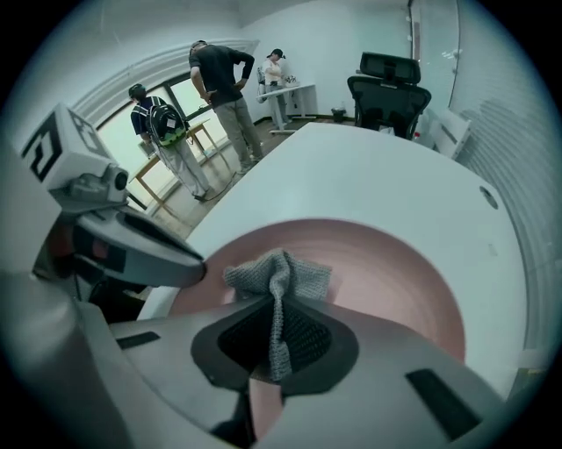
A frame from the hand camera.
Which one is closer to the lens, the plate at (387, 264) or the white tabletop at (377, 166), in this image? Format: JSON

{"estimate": "plate"}

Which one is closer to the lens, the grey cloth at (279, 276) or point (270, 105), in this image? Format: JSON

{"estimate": "grey cloth at (279, 276)"}

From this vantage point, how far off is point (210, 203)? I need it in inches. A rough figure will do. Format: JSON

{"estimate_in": 59}

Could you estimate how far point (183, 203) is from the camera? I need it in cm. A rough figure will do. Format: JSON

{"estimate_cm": 167}

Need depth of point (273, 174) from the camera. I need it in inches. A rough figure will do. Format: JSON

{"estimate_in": 9}

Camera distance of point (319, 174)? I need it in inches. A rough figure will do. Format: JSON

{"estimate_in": 8}

